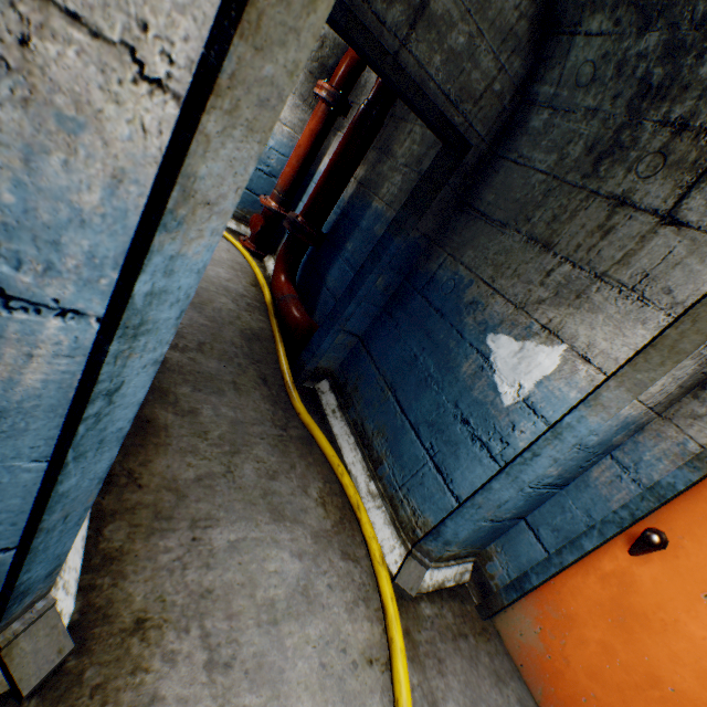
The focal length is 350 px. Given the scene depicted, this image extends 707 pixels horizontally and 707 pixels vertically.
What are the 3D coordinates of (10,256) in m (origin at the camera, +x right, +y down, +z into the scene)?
(-0.42, -0.12, 0.43)

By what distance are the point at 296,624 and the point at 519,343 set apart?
1.76 metres

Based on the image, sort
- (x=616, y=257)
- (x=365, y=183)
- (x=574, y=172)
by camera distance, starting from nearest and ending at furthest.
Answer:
(x=616, y=257), (x=574, y=172), (x=365, y=183)

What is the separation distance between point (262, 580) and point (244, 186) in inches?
68.4

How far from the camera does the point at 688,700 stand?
5.18ft

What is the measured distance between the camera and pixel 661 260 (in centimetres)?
154

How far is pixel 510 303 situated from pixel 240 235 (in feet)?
13.4

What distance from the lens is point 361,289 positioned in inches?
105

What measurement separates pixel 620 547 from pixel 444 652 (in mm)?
1098

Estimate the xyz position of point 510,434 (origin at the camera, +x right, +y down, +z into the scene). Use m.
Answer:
(0.82, 0.42, 1.84)

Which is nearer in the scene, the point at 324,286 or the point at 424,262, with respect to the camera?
the point at 424,262

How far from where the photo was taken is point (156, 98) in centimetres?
40

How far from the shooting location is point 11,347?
0.50 m

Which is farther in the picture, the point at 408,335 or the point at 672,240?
the point at 408,335

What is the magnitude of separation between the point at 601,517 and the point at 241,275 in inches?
156

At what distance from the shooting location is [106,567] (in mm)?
1355

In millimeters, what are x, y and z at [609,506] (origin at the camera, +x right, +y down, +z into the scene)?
(1400, 837, 1935)

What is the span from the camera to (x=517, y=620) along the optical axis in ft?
7.07

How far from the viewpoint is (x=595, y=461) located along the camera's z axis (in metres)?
2.00

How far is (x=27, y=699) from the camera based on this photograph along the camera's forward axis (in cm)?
102

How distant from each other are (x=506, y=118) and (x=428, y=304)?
4.15 feet

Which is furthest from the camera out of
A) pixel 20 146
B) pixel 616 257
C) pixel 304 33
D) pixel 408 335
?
pixel 408 335
